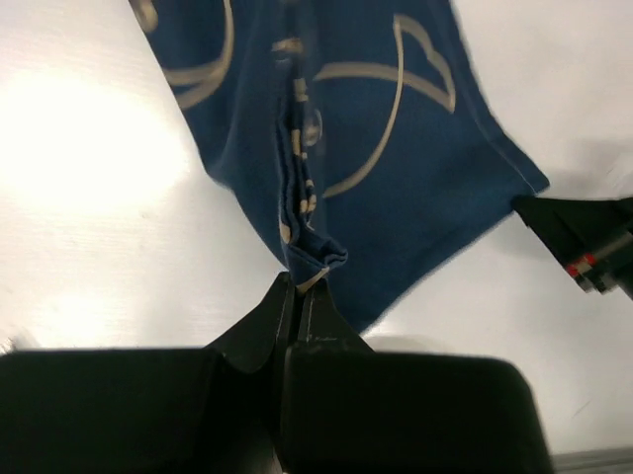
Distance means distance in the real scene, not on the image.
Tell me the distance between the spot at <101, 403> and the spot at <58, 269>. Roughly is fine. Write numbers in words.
Thirty-five centimetres

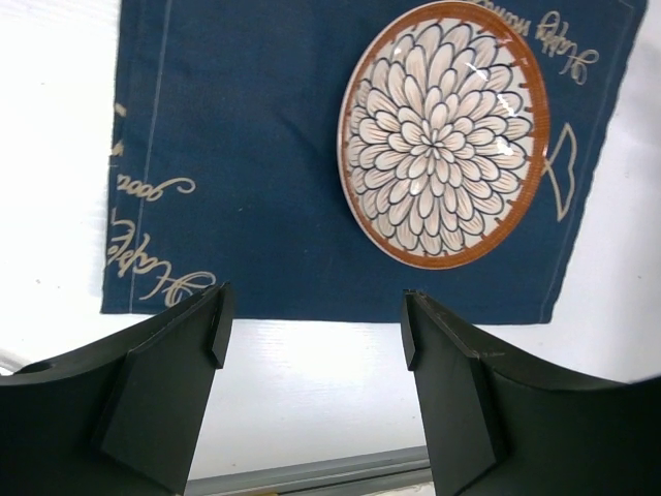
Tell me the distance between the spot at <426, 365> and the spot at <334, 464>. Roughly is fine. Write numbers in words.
Thirty-three centimetres

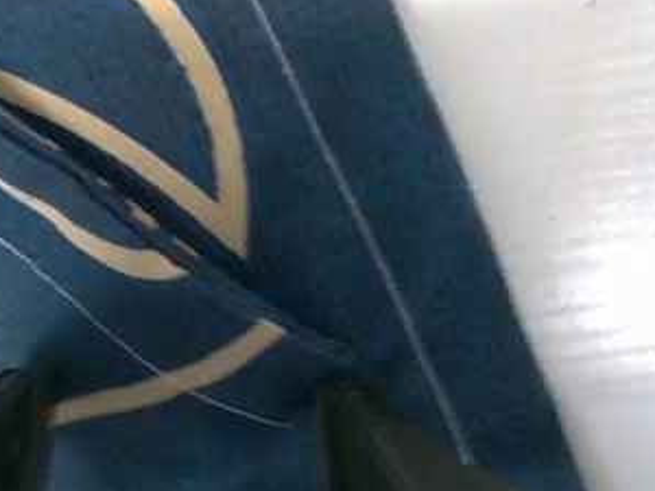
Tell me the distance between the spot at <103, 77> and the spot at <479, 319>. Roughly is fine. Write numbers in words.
Seven centimetres

